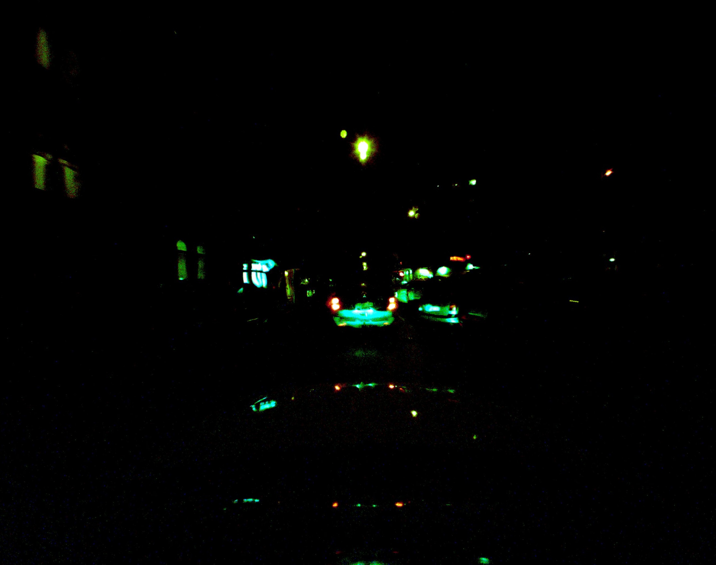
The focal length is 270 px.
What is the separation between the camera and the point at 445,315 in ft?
25.2

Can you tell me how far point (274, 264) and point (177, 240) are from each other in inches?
379

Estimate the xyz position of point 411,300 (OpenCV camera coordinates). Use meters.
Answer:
(2.50, 0.99, 13.89)

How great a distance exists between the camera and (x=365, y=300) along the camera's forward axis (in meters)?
7.59

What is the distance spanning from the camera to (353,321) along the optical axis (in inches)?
294

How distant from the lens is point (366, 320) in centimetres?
751

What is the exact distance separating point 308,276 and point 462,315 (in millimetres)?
48361

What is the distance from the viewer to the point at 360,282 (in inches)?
302

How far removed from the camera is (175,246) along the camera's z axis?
11455 mm

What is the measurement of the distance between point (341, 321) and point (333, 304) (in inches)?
21.3

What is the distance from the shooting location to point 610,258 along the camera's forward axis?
13611mm

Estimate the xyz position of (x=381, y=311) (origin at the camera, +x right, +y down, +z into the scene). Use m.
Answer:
(0.51, 0.84, 7.56)

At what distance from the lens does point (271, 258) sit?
2312 cm

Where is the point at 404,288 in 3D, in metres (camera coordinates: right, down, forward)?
(2.58, 0.50, 16.58)

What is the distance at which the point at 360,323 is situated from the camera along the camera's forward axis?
7.49m
